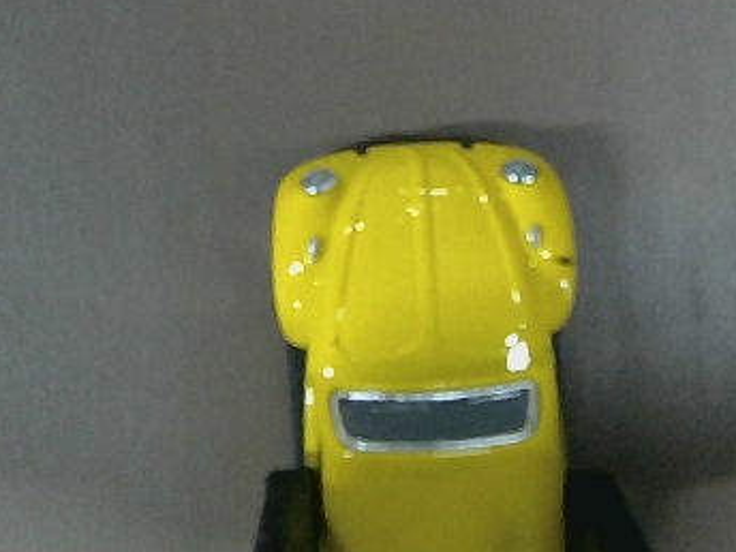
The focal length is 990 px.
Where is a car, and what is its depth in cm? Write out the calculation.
Location: (422, 253)
Opposite edges: (302, 409), (558, 407)
Size in pixels = √((558 - 302)² + (409 - 407)²) = 256 px
Actual size ≈ 3.8 cm
Depth = focal length · actual size / size in pixels = 990 · 3.8 / 256 = 14.7 cm
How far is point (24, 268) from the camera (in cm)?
17.7
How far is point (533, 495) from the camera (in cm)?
14.2
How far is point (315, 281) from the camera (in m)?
0.151
